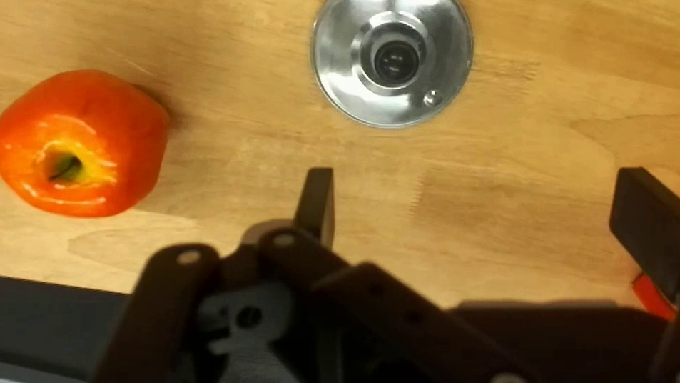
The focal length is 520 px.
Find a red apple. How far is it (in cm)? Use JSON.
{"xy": [81, 145], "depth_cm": 25.3}
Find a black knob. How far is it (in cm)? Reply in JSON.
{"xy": [393, 47], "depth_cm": 30.5}
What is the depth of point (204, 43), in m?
0.316
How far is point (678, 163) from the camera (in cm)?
35.8
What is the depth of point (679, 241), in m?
0.128
